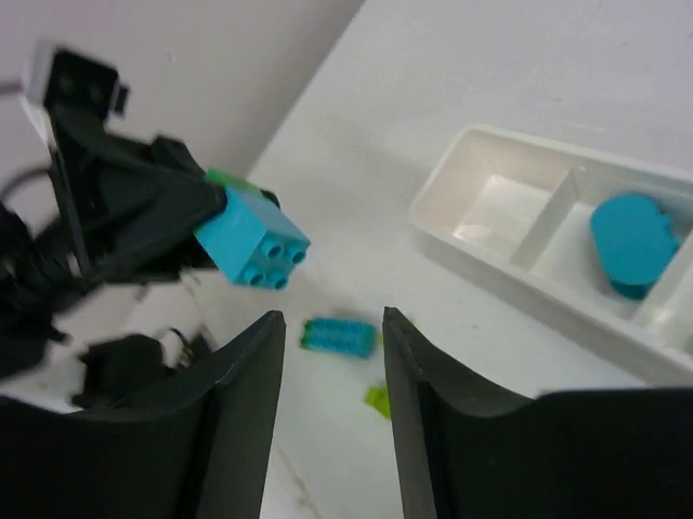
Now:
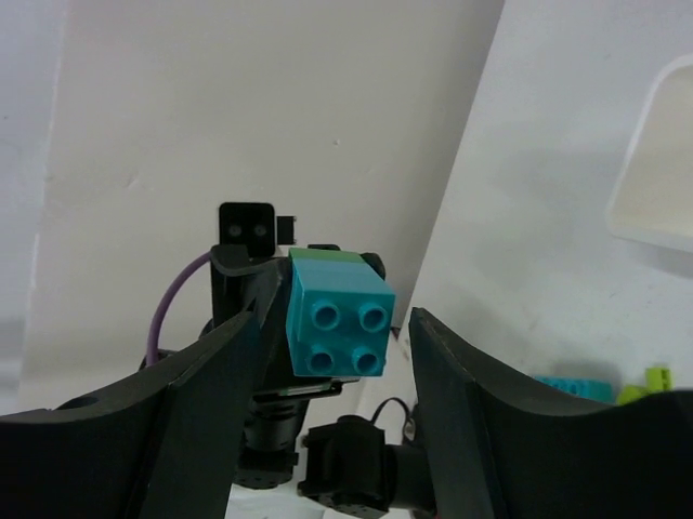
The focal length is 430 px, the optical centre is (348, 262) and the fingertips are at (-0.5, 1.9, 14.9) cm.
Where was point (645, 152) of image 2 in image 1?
[445, 175]
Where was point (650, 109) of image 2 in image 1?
[457, 147]
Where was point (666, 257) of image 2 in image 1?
[431, 245]
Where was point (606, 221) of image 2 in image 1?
[409, 211]
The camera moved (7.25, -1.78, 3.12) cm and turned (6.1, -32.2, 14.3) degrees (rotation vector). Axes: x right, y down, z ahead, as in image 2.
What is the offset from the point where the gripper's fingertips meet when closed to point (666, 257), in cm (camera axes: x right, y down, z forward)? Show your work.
Match in image 1: (431, 245)
Lens distortion: too large to triangulate
Depth: about 26.9 cm
Right of the camera: about 20.2 cm
Down from the camera: about -0.3 cm
From the fingertips = (right, down, depth) - fingertips = (20.2, -0.3, 26.9) - (-0.5, 1.9, 14.9) = (20.7, -2.2, 12.0) cm
Between the fingers? no
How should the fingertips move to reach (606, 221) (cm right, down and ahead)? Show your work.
Match in image 1: (409, 211)
Lens distortion: small
Without the rotation = (409, 211) rotated by (-6.1, 32.2, -14.3) degrees = (692, 197)
Disparity in x = 692 - 606 = 86 px
Pixels from centre = 692 - 348 = 344 px
Depth = (focal length * move right - pixels from centre * move ahead) / disparity = (430 * 7.25 - 344 * 3.12) / 86 = (3117.5 - 1073.28) / 86 = 2044.22 / 86 = 23.8 cm
Right of the camera: about 14.5 cm
Down from the camera: about -2.3 cm
From the fingertips = (right, down, depth) - fingertips = (14.5, -2.3, 23.8) - (-0.5, 1.9, 14.9) = (15.0, -4.2, 8.9) cm
Between the fingers? no
